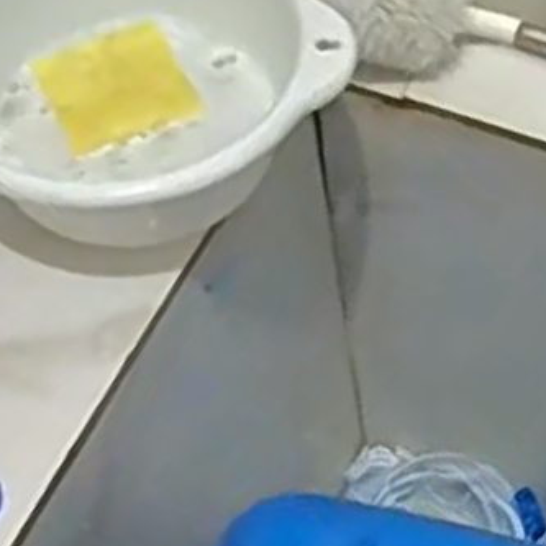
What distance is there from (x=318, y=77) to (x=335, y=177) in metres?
0.174

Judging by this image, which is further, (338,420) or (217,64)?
(338,420)

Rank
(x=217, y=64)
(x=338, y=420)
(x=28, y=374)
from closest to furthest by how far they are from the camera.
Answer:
(x=28, y=374) < (x=217, y=64) < (x=338, y=420)

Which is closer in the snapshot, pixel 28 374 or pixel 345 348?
pixel 28 374

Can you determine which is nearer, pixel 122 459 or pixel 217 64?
pixel 122 459

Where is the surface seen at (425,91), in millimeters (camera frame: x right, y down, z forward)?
(89, -105, 716)

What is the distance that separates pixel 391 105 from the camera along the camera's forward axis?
726mm

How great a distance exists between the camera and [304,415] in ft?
3.102

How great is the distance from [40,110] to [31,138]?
0.092 ft

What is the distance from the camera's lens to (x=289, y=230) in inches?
29.66

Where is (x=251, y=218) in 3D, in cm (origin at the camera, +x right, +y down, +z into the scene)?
(-1.1, -2.9, 68.2)

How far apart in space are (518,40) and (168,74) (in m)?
0.205

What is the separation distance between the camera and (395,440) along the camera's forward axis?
982 millimetres

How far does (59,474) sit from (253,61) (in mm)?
269

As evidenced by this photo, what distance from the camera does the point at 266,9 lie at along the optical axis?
0.708 m

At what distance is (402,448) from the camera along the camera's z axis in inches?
38.30

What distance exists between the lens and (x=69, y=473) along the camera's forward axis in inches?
23.16

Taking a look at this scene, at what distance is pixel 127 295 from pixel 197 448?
0.141 m

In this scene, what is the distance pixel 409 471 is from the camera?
0.946 m

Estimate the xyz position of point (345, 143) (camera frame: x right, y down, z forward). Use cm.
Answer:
(4.5, -7.9, 76.0)

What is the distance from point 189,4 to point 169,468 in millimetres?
264

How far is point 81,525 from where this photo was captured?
24.08 inches

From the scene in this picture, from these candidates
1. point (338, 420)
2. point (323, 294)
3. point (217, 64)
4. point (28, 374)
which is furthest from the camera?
point (338, 420)
